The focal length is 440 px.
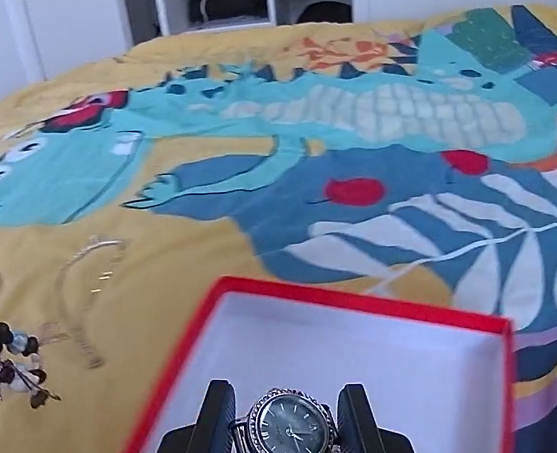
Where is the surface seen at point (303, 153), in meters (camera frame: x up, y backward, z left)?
(0.086, -0.516, -0.029)

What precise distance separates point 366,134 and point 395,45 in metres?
0.448

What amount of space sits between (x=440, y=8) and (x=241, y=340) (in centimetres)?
138.0

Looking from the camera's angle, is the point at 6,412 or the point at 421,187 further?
the point at 421,187

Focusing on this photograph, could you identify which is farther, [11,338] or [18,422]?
[18,422]

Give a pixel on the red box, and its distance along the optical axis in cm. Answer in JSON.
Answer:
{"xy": [348, 300], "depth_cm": 28.5}

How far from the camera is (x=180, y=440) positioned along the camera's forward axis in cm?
8.5

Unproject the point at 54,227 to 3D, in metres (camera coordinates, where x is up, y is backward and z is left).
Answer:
(0.006, -0.469, 0.262)

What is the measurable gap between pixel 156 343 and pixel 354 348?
0.485ft

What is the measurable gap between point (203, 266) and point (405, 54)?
665mm

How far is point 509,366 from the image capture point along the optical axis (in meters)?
0.228

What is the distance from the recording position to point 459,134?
20.69 inches

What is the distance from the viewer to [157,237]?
1.386 ft

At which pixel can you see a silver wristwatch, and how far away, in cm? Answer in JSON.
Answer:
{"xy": [291, 435], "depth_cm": 10.1}

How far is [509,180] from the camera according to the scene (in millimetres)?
432

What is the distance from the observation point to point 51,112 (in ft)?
2.792

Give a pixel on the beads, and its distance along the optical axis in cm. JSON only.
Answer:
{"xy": [20, 375], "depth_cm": 14.7}

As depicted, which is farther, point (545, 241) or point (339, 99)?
point (339, 99)

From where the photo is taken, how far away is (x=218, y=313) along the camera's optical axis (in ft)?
1.020

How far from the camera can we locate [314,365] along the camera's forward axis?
28.6 centimetres
